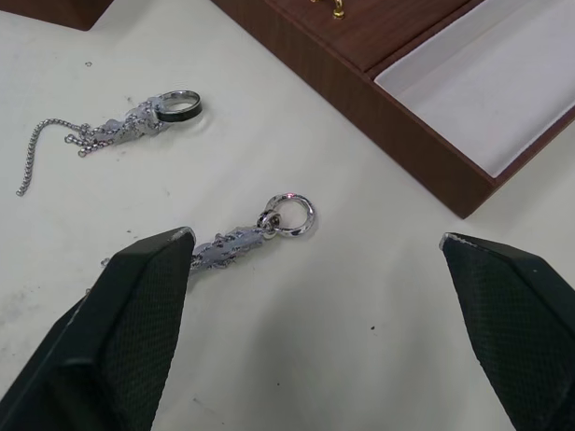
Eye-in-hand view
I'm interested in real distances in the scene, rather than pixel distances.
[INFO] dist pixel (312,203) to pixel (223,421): 84 millimetres
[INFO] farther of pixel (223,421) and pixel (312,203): pixel (312,203)
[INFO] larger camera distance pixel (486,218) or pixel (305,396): pixel (486,218)
